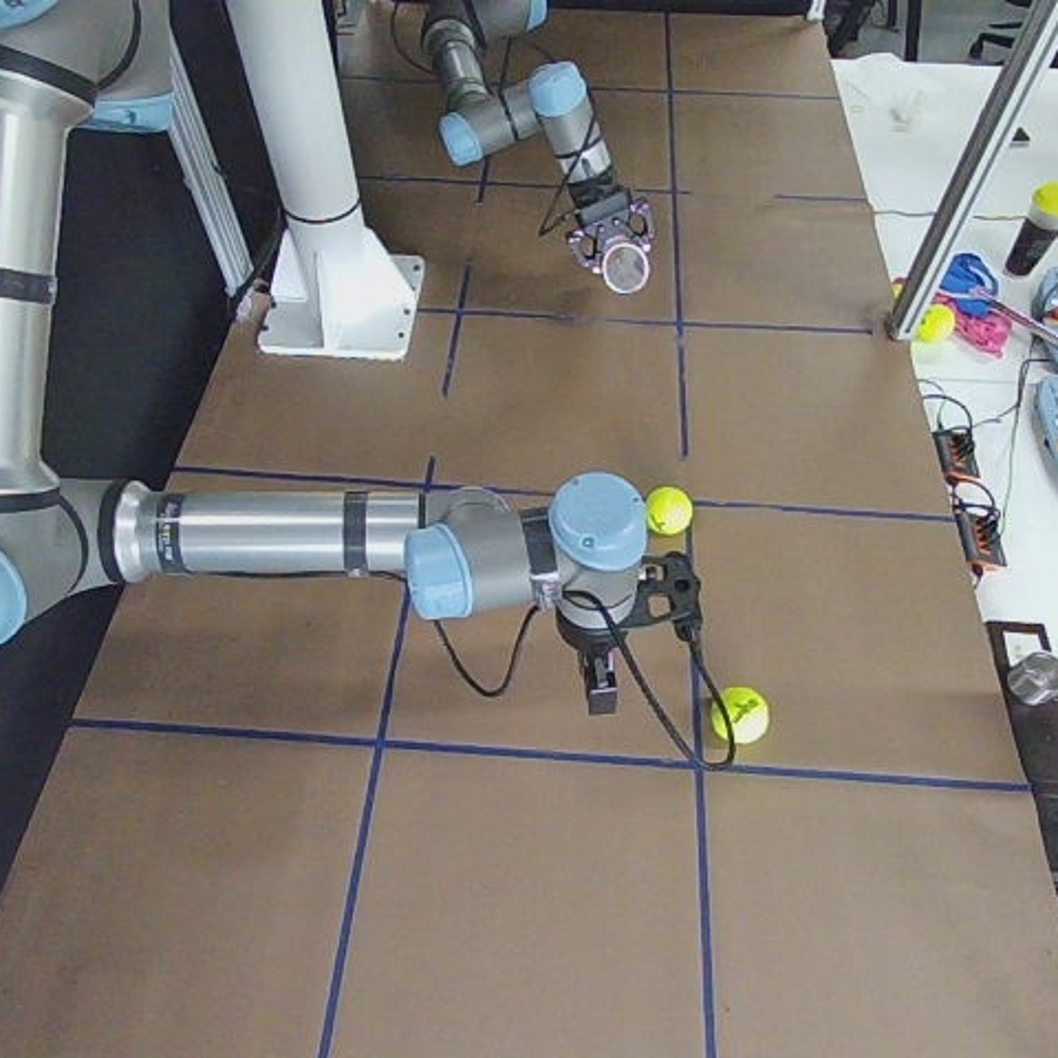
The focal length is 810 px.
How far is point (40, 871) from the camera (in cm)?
93.5
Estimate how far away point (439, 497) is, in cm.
76.8
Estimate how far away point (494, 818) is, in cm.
96.8
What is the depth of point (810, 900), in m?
0.919
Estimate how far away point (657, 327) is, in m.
1.459
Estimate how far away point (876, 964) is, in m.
0.880
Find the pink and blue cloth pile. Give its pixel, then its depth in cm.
(970, 285), 164.1 cm
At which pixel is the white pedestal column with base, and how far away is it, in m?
(336, 292), 1.372 m
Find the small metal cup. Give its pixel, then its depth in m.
(1034, 679), 1.076 m
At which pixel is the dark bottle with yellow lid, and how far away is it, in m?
(1052, 203), 1.562 m
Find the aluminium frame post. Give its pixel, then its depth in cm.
(1041, 36), 101.9 cm
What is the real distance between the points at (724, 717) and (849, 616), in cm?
26.0
